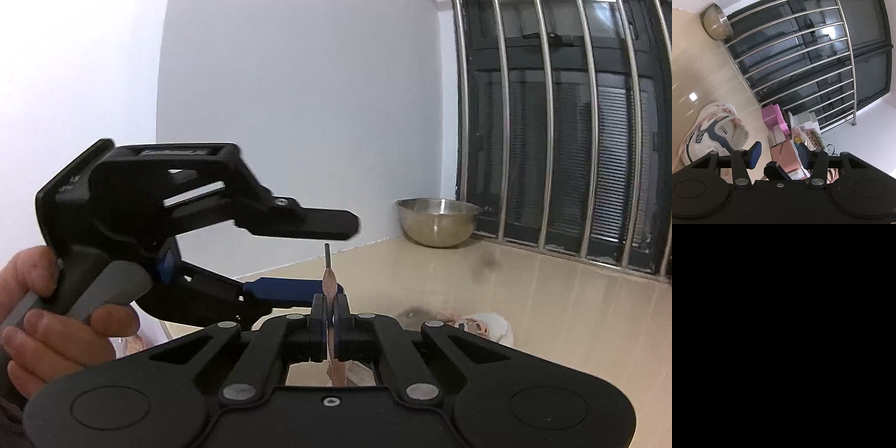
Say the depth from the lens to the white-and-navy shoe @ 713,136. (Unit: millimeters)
171 mm
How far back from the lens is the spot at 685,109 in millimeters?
220 mm
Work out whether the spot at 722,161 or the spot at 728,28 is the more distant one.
The spot at 728,28
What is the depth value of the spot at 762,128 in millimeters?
798 mm
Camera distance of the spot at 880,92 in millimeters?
1370 mm
